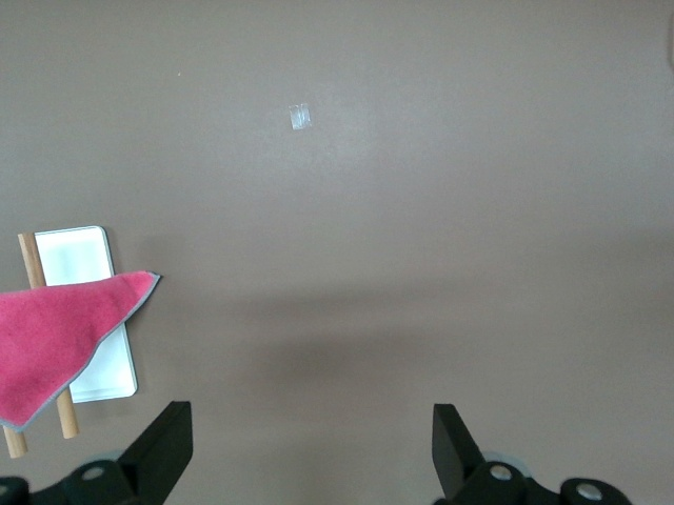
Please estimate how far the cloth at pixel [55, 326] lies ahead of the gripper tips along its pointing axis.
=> Approximately 28.3 cm.
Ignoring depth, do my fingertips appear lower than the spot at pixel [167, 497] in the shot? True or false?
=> False.
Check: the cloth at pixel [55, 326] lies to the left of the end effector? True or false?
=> True.
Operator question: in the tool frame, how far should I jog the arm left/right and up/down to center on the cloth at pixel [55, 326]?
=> 30.7 cm to the left; 4.0 cm down.
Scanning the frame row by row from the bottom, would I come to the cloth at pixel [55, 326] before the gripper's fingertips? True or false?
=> False.
